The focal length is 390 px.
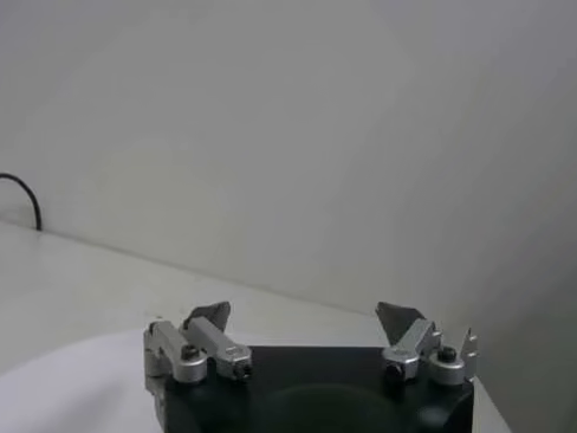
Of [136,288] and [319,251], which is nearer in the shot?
[136,288]

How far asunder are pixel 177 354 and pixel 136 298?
1.162 ft

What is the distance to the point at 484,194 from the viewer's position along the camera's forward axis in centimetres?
50.0

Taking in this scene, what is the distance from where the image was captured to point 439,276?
20.84 inches

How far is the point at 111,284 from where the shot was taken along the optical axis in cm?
48.2

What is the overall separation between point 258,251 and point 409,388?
42.6 centimetres

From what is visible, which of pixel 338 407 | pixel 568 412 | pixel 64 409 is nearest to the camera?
pixel 338 407

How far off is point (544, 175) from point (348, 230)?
0.255 m

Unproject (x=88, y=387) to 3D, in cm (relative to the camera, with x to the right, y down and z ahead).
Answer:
(-15.1, 12.8, 28.8)

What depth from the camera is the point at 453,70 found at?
479 millimetres

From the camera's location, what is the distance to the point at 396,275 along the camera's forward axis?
538 millimetres

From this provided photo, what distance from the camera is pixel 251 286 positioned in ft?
1.876

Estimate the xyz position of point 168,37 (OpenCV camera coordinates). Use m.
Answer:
(-0.162, -0.241, 0.519)

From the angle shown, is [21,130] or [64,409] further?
[21,130]

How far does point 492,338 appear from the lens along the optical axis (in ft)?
1.759

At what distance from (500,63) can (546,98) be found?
7.1 cm

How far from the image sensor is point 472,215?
0.508m

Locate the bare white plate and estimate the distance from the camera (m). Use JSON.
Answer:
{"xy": [47, 389], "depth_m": 0.270}
